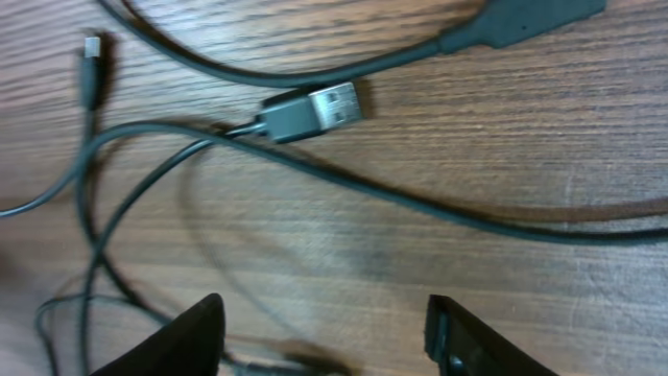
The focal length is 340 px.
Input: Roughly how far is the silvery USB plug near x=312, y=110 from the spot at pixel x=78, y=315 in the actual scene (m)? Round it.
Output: Approximately 0.20 meters.
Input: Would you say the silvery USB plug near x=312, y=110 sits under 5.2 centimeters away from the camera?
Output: No.
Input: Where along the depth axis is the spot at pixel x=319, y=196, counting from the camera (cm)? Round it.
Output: Approximately 12 centimeters.
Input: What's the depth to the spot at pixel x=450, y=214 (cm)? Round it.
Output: Approximately 11 centimeters.
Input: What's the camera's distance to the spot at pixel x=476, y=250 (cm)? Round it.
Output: Approximately 11 centimeters.
